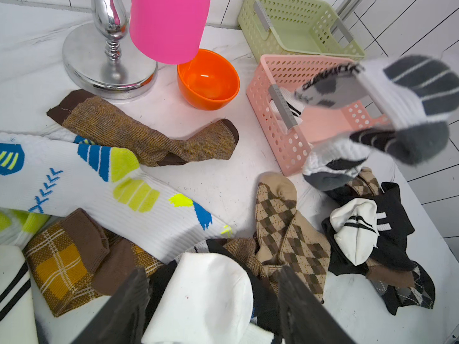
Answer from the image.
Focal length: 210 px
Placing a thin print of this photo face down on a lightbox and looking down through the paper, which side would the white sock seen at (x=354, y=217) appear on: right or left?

left

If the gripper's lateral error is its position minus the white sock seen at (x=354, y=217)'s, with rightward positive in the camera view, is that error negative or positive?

negative

